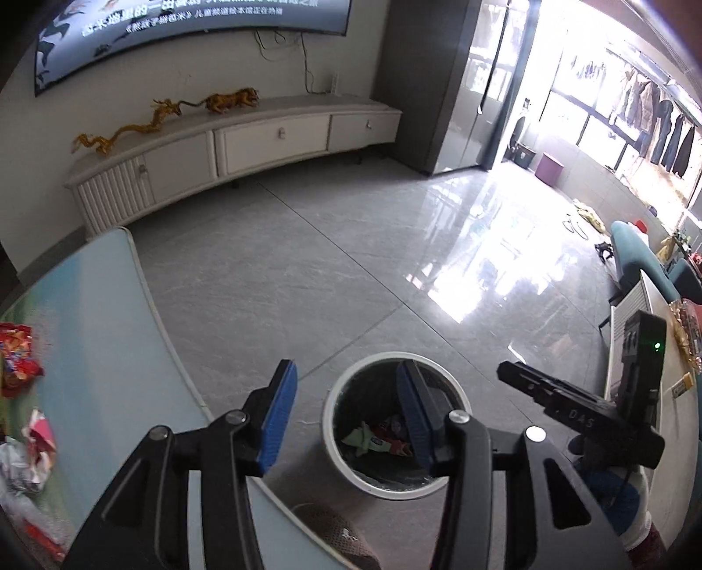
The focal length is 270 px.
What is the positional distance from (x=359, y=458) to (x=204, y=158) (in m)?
1.144

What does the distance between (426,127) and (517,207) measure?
0.933 meters

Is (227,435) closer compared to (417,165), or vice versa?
(227,435)

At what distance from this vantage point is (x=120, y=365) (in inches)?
6.79

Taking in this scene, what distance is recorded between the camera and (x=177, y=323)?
0.694 m

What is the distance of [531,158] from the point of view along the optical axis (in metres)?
2.504

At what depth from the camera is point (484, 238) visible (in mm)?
1264

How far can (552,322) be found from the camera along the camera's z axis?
3.172ft

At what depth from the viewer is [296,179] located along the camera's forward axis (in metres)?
1.316

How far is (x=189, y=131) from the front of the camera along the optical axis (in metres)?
0.742

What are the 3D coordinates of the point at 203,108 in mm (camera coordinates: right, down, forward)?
(-668, -865, 895)

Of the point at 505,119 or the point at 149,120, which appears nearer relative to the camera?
the point at 149,120

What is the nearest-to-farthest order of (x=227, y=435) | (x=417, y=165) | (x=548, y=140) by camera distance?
(x=227, y=435) → (x=417, y=165) → (x=548, y=140)

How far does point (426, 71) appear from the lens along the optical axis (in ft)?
3.784

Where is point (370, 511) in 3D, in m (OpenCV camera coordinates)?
(0.053, 0.498, 0.471)

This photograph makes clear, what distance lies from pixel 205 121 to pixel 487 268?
4.475 feet

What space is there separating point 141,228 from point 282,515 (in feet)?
4.181

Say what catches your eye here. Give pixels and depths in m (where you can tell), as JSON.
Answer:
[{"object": "red snack packet", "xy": [18, 355]}, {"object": "white TV cabinet", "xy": [246, 145], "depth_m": 0.976}, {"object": "grey tiled floor", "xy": [307, 272], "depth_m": 0.907}, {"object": "pale glass table", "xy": [105, 333]}, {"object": "white bin", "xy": [338, 456], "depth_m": 0.327}]
